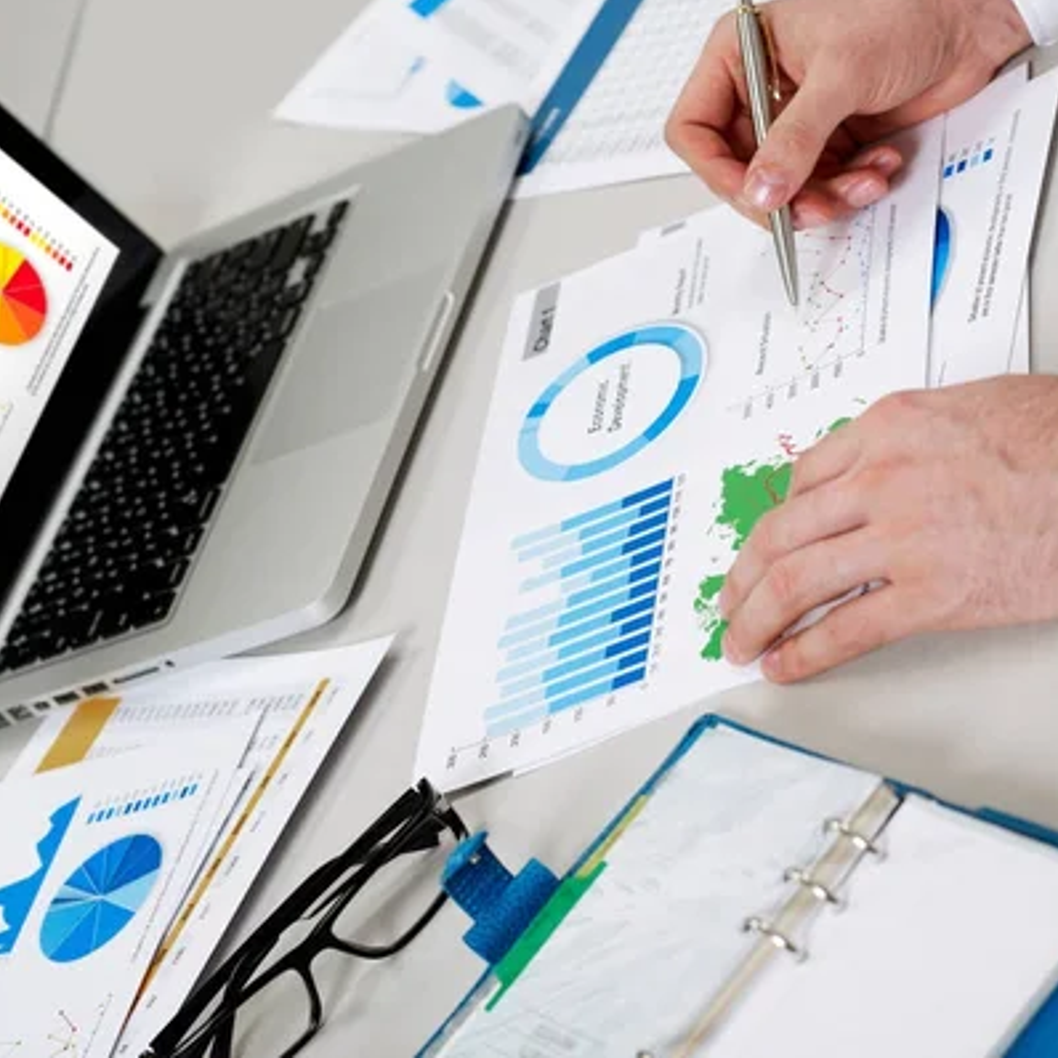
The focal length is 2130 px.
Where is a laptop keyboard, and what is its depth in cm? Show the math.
Pixel: (174, 447)
Endpoints: (14, 671), (338, 203)
Span in the image = sqrt((338 - 14)^2 + (671 - 203)^2) = 569 px
True span ≈ 26.9 cm
Depth = focal length * true span / span in the image = 2130 * 26.9 / 569 = 100.7 cm
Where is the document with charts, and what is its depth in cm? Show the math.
Pixel: (657, 463)
Endpoints: (429, 777), (934, 123)
Span in the image = sqrt((934 - 429)^2 + (777 - 123)^2) = 826 px
True span ≈ 31.3 cm
Depth = focal length * true span / span in the image = 2130 * 31.3 / 826 = 80.7 cm
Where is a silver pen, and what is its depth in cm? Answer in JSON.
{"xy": [764, 123], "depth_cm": 85.2}
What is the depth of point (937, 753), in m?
0.688
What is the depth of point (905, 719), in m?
0.703
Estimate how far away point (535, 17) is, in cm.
108.8
